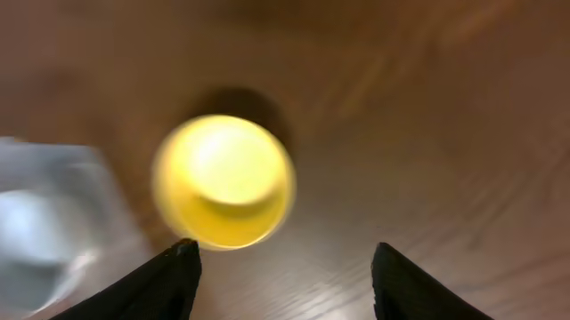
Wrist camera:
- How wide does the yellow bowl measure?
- approximately 0.15 m
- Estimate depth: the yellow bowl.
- approximately 0.29 m
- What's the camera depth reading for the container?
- approximately 0.31 m
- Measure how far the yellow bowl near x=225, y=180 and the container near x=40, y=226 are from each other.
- approximately 0.21 m
